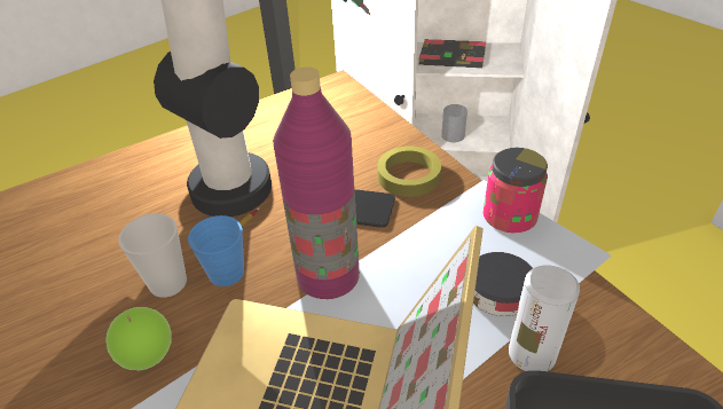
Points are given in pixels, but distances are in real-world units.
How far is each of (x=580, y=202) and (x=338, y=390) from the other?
1.562 m

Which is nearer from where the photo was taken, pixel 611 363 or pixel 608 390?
pixel 608 390

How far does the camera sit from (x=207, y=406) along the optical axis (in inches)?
25.17

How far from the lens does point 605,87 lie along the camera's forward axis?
251.8 cm

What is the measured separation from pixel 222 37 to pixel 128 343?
15.97 inches

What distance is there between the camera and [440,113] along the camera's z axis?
1954mm

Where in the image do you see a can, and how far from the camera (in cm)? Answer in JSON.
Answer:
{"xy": [542, 317], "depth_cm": 60.5}

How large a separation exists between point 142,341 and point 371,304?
0.290 meters

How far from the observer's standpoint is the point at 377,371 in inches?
26.30

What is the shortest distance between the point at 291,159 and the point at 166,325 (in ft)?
0.867

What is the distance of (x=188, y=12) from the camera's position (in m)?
0.705

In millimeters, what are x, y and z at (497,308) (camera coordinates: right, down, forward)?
(167, 129, 724)

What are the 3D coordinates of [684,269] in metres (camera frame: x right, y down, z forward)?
(0.944, 0.193, 1.766)

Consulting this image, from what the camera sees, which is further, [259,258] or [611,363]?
[259,258]

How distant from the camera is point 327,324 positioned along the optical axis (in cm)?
71.9

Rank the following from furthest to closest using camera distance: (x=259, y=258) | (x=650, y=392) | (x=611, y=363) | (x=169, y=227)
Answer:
(x=259, y=258) > (x=169, y=227) > (x=611, y=363) > (x=650, y=392)

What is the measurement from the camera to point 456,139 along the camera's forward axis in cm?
182.7

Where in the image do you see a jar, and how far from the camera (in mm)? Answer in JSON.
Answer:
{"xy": [515, 189], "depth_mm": 787}

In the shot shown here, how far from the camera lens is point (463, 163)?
6.817 ft

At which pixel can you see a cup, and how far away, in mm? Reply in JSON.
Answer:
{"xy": [215, 240], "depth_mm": 798}
